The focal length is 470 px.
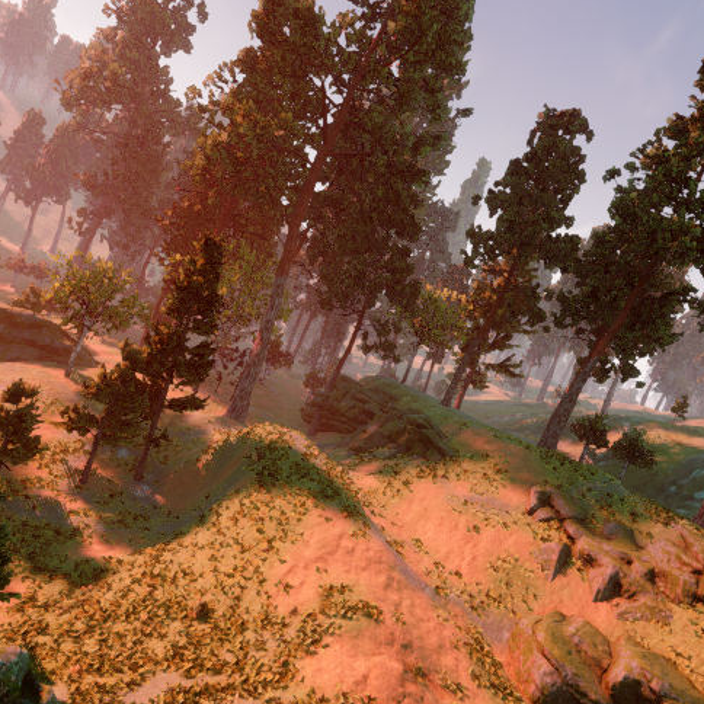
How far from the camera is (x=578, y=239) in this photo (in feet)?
139

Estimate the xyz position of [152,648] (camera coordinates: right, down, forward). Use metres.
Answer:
(-6.88, 10.17, 15.79)

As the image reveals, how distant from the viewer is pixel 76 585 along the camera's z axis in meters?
19.0

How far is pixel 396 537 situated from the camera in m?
25.2

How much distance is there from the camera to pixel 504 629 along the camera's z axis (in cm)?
2174

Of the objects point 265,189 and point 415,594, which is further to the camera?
point 265,189

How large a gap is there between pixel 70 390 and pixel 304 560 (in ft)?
85.1

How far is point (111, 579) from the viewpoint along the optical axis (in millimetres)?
19562

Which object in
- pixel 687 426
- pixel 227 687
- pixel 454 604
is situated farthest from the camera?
pixel 687 426

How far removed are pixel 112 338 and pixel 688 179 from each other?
6486 cm

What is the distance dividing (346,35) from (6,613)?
5147 centimetres

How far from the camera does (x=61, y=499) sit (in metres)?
24.8

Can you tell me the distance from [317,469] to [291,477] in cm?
212

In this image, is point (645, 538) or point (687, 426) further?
point (687, 426)

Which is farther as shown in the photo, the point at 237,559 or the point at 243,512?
the point at 243,512

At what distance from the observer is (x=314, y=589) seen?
18.6m

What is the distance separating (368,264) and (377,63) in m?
17.9

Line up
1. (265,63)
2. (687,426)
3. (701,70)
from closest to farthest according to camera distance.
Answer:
(701,70)
(265,63)
(687,426)

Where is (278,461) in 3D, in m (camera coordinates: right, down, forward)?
(-4.17, 6.21, 26.13)

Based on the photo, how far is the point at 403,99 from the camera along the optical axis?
4153 centimetres

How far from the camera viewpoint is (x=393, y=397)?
46812 millimetres

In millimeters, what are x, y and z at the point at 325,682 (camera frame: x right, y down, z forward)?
(-869, 10533, 14681)

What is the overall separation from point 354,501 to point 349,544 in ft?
12.7
